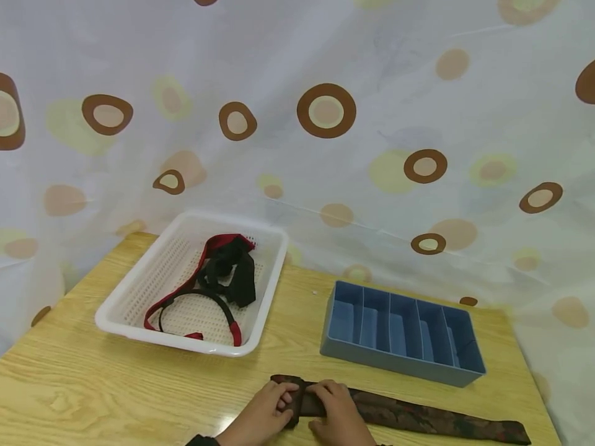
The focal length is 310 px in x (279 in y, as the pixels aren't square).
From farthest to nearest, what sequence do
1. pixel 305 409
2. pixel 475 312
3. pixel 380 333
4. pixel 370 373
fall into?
pixel 475 312, pixel 380 333, pixel 370 373, pixel 305 409

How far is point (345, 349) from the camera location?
0.617m

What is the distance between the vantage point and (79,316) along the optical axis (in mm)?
608

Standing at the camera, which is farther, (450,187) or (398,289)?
(398,289)

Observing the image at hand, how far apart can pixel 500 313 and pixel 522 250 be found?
23.3cm

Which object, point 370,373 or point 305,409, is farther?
point 370,373

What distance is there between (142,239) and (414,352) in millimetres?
695

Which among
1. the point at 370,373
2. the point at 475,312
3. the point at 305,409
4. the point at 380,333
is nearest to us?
the point at 305,409

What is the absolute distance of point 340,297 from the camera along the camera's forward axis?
28.26 inches

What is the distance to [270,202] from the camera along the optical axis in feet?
2.263

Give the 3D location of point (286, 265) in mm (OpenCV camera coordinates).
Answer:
(-27, 121, 791)

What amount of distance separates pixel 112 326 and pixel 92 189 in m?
0.287

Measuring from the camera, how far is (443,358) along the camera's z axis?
0.642m

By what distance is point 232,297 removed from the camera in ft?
2.143

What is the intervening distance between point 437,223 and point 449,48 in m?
0.350

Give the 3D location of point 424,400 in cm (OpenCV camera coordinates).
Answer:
(23.7, 36.8, 55.8)

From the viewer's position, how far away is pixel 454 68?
432 mm

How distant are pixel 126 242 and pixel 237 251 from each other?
0.268 metres

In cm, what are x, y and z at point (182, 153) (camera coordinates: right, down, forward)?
(-21.9, -14.7, 60.0)

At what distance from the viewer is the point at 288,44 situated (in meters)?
0.450

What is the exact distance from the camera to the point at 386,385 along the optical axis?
1.901 feet

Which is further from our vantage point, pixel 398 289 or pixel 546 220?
pixel 398 289

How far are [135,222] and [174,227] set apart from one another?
12.0 cm
